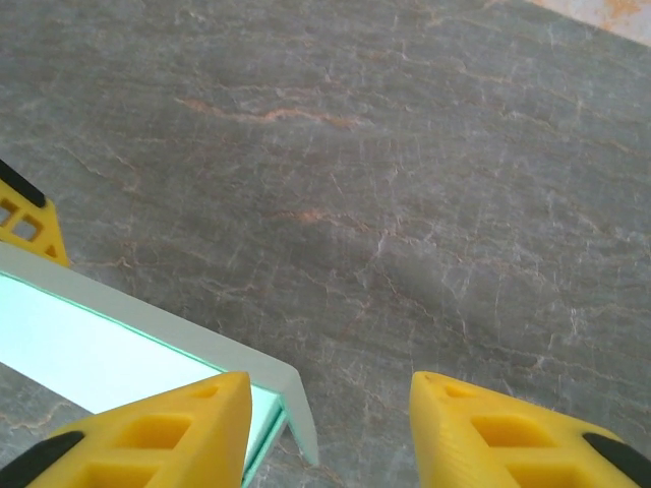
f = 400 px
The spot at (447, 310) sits 28.7 centimetres from the camera.
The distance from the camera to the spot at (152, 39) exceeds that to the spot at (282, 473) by 17.2 centimetres.
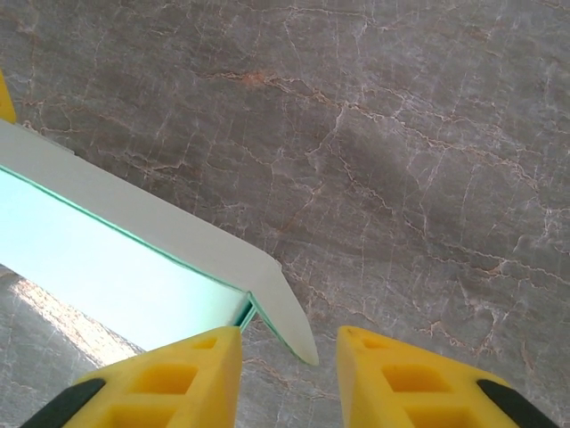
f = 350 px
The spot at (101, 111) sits 22.7 centimetres from the camera.
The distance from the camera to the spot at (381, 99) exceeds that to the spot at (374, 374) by 16.2 centimetres.
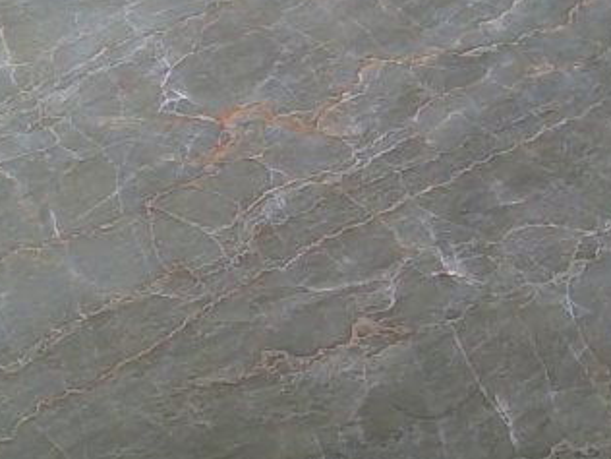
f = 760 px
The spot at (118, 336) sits 18.3 centimetres from the camera.
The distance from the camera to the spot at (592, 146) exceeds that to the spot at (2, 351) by 3.7 centimetres.
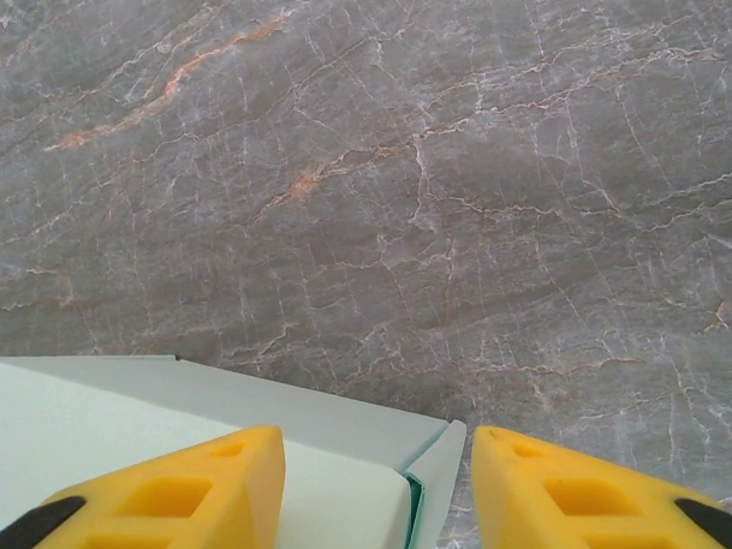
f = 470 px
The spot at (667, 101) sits 19.8 centimetres from the camera.
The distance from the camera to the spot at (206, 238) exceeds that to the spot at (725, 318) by 7.7 centimetres.
